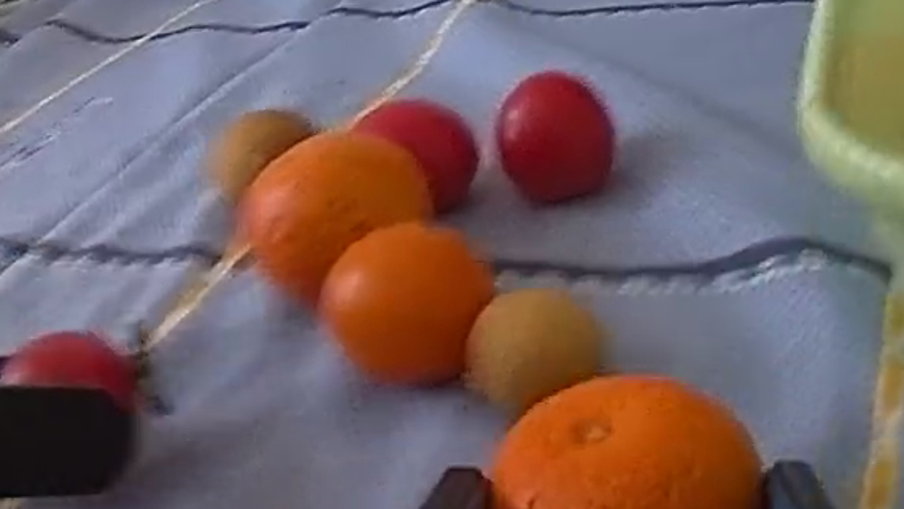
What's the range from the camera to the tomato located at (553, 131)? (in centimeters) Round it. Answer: Approx. 26 cm.
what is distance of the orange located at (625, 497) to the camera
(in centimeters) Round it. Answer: Approx. 14 cm.
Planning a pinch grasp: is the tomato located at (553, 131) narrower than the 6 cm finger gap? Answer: Yes.
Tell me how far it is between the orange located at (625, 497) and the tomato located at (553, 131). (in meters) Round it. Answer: Approx. 0.14 m.
